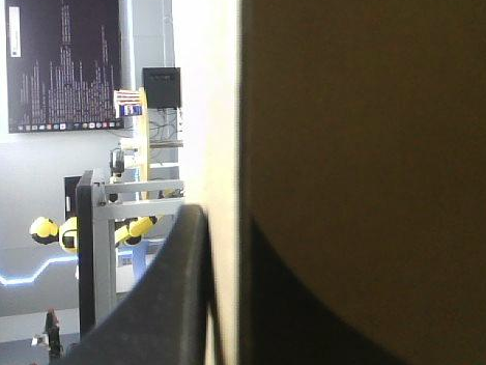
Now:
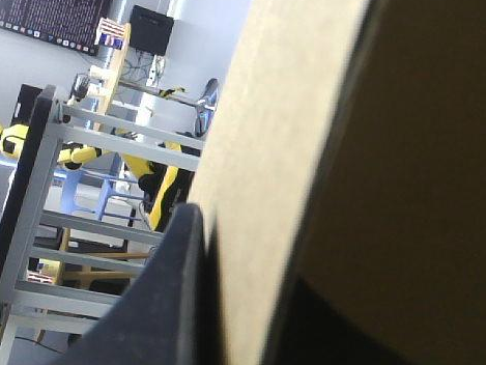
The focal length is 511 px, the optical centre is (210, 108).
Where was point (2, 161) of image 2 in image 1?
[68, 257]
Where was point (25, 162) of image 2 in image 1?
[83, 251]
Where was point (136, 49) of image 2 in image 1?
[157, 108]
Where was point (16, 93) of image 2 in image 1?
[61, 189]
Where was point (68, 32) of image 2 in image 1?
[91, 115]
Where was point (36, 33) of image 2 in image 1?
[62, 126]
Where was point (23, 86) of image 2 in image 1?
[66, 179]
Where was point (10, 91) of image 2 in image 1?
[56, 188]
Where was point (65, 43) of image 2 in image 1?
[91, 125]
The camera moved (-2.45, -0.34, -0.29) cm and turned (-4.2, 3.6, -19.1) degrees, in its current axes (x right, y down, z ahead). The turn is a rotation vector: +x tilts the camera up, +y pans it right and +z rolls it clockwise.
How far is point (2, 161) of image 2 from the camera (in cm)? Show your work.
Match in image 1: (68, 257)
Lens distortion: small
With the camera's turn undone = (68, 257) rotated by (4.2, -3.6, 19.1) degrees = (0, 161)
Shift in x = 0 - 2 = -2 px, too small to triangulate
Estimated depth: about 592.7 cm
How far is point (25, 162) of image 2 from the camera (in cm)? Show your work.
Match in image 1: (83, 251)
Lens distortion: small
With the camera's turn undone = (83, 251) rotated by (4.2, -3.6, 19.1) degrees = (17, 160)
Shift in x = 17 - 25 = -8 px, too small to triangulate
Estimated depth: about 168.3 cm
